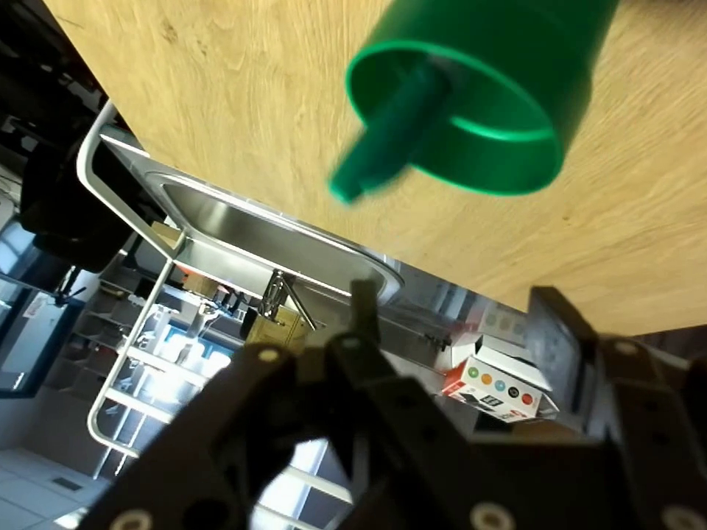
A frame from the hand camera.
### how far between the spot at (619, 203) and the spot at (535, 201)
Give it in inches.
2.4

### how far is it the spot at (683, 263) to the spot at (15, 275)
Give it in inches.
225.2

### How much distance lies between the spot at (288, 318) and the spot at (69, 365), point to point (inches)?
229.4

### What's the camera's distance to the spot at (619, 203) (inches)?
14.9

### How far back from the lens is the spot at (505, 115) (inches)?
7.4

